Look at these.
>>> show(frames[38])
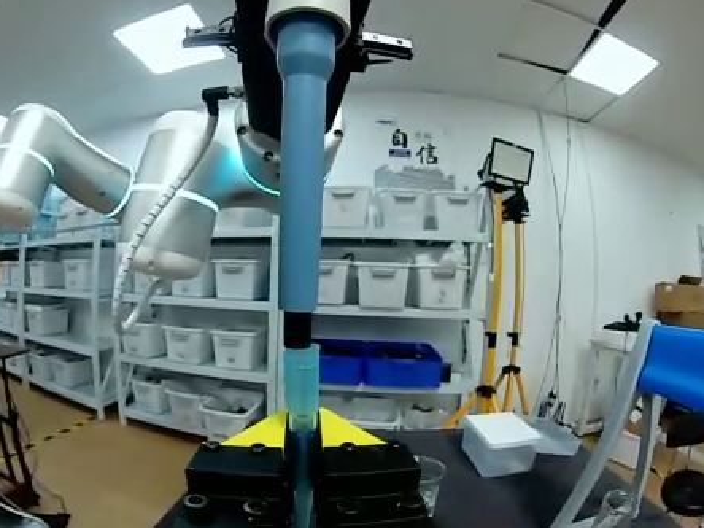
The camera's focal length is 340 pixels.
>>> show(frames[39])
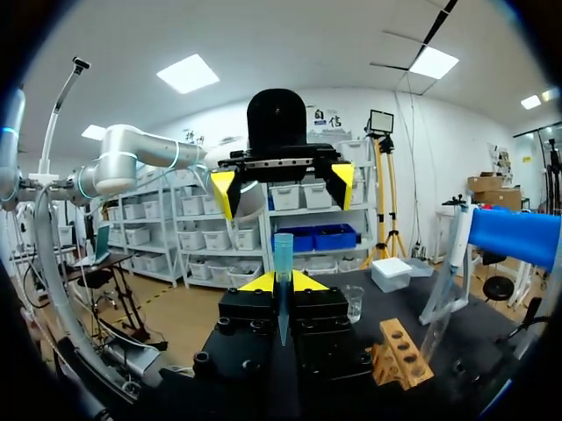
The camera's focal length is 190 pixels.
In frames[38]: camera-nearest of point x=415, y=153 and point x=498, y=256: Point x=498, y=256.
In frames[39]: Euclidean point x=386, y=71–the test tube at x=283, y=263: 2.7 meters.
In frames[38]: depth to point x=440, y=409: 2.0 meters.
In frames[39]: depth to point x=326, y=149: 0.2 meters.
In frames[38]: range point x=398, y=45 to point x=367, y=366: 1.7 meters.
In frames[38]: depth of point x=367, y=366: 1.7 meters.
